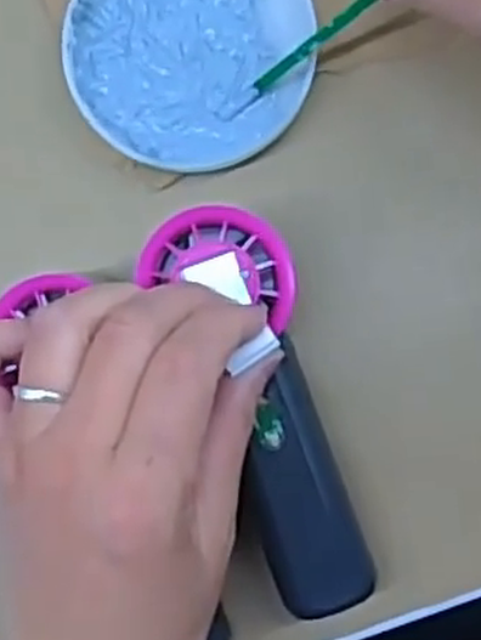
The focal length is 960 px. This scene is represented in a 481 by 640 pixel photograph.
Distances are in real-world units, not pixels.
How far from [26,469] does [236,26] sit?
0.20 metres

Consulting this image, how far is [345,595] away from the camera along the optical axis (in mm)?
360

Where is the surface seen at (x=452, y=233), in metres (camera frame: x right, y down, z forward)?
(0.087, -0.036, 0.400)

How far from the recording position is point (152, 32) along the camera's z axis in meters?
0.40

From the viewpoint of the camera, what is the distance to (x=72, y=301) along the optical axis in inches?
12.05

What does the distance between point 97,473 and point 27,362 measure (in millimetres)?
46

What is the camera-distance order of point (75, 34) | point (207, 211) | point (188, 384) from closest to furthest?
point (188, 384) → point (207, 211) → point (75, 34)

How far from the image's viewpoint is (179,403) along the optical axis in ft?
0.94

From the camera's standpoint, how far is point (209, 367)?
29.3 centimetres

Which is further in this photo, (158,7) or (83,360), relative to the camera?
(158,7)

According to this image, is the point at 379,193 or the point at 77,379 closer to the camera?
the point at 77,379

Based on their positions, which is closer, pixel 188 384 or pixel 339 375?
pixel 188 384

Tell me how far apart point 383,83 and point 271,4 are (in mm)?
56

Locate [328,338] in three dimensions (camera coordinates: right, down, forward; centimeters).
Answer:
(3.6, 0.7, 40.0)

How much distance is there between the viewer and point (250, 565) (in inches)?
15.43

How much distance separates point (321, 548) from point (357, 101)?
0.18 m

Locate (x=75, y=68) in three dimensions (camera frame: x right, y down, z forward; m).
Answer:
(-0.068, -0.104, 0.390)

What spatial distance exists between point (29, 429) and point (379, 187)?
17.9 centimetres

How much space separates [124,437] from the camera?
289mm

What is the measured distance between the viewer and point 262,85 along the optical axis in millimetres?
382

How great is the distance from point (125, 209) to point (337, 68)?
0.342 feet

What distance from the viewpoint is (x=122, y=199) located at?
1.300ft

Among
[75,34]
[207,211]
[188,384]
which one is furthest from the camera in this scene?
[75,34]
